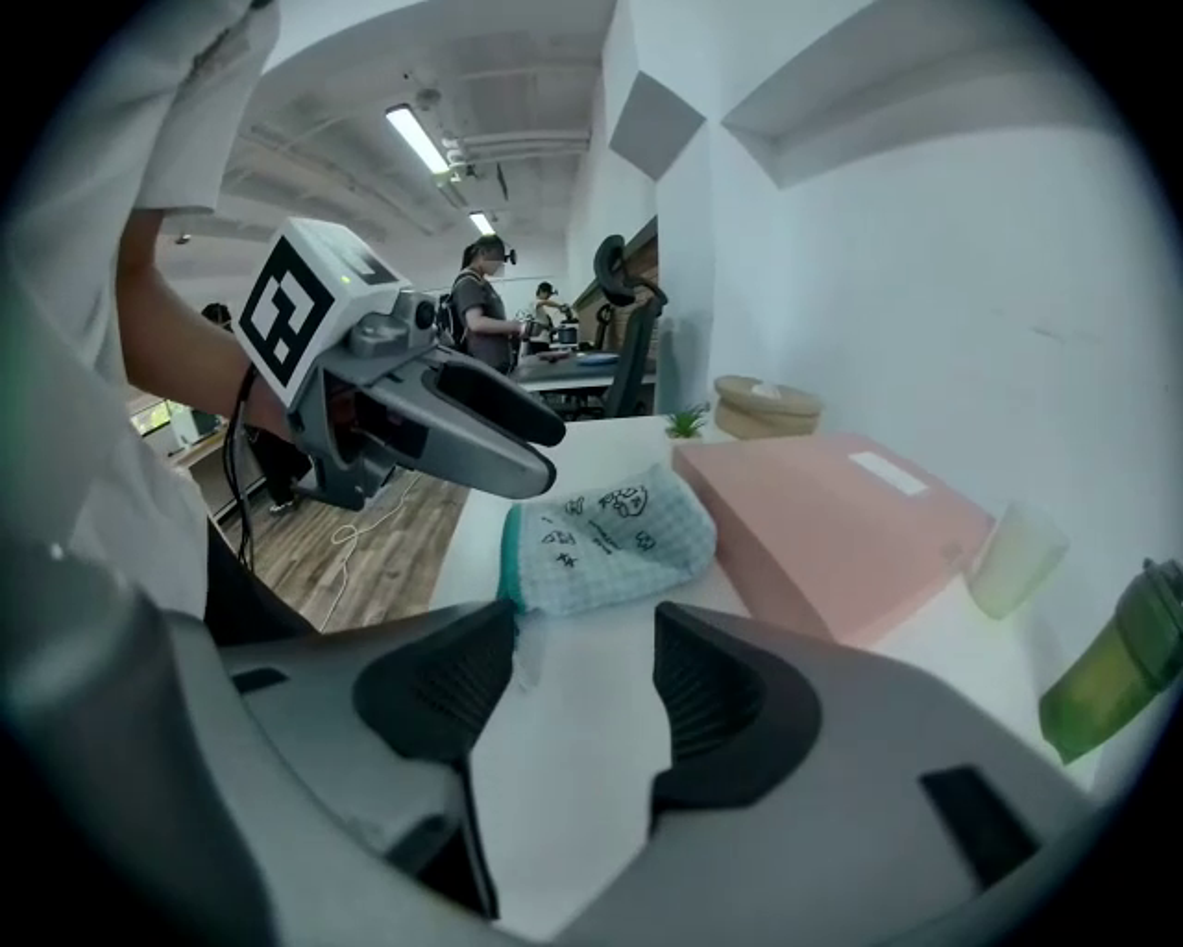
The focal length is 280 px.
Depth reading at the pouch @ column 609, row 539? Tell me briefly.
242 mm from the camera.
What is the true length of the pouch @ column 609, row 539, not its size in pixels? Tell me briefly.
166 mm, roughly.
